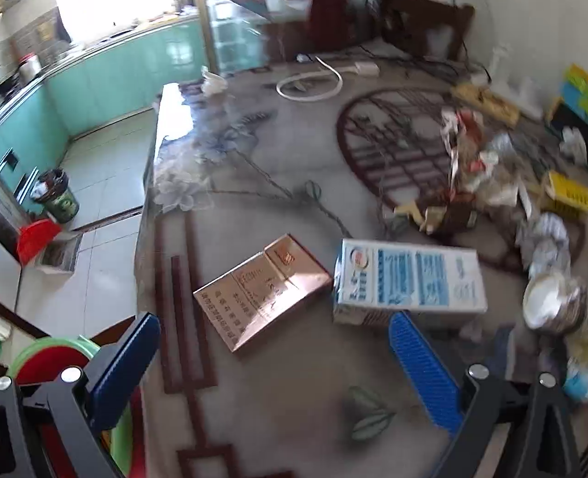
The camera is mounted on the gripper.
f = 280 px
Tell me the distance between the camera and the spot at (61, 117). roughly 69.1 inches
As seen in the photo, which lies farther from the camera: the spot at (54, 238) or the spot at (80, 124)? the spot at (80, 124)
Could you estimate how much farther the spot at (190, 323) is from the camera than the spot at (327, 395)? roughly 1.3 inches
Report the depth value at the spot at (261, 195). roughly 11.4 inches
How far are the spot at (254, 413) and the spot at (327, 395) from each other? roughly 2.0 inches
